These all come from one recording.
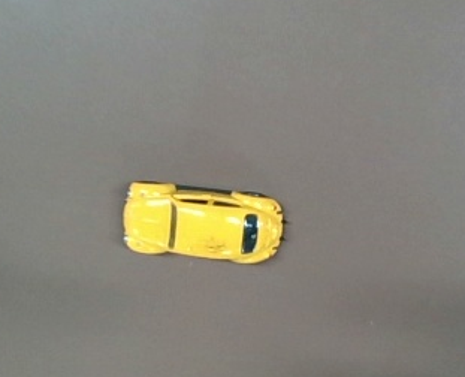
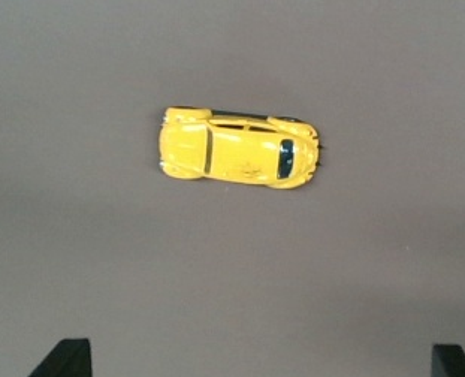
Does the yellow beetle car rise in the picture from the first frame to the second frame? Yes.
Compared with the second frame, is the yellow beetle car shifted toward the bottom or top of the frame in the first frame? Bottom.
